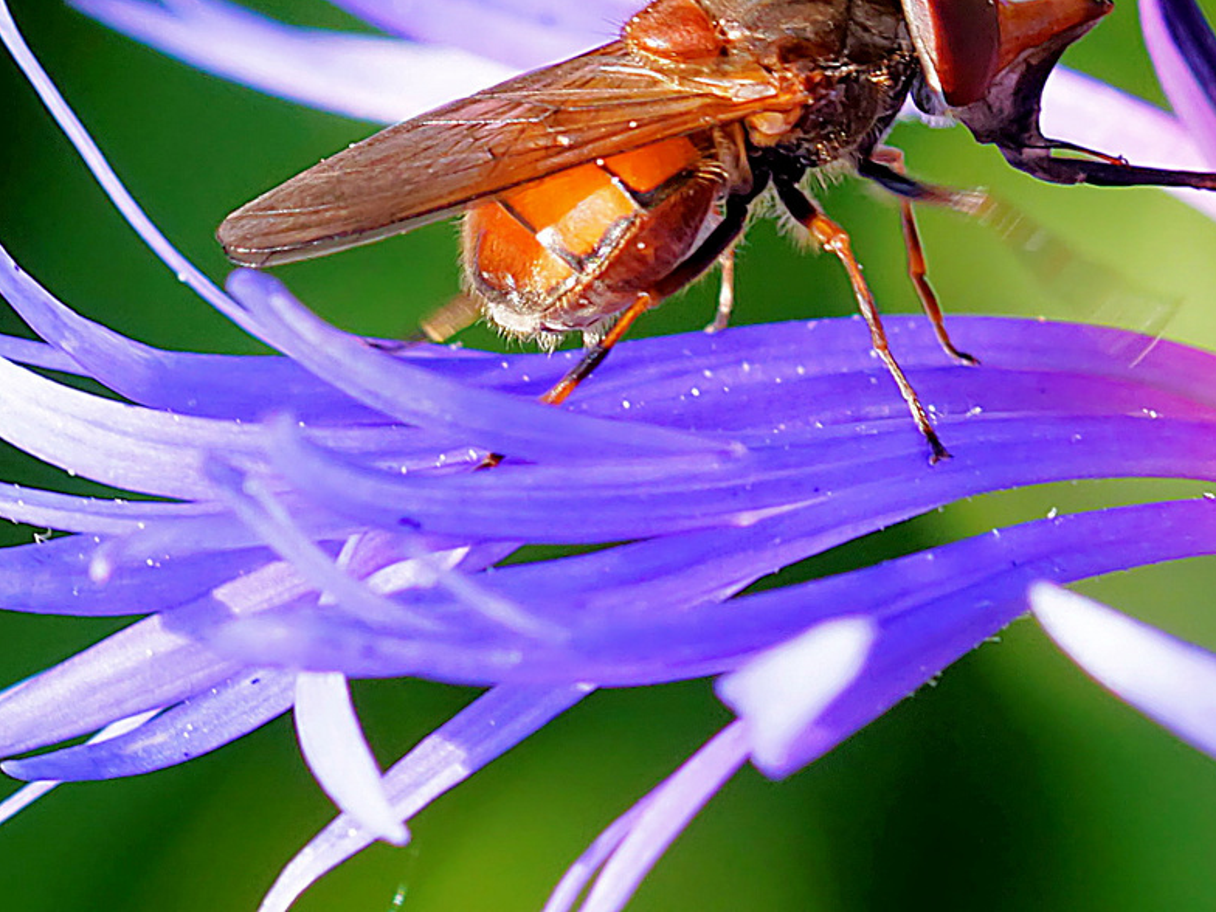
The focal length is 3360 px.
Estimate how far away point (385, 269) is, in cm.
6.1
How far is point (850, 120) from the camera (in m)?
0.045
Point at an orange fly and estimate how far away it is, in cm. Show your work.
Pixel: (714, 138)
Edges: (233, 255), (1108, 14)
Apparent size = √((1108 − 233)² + (255 − 14)²) = 908 px
True size ≈ 1.2 cm
Depth = focal length × true size ÷ apparent size = 3360 × 1.2 ÷ 908 = 4.4 cm
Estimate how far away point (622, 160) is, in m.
0.043
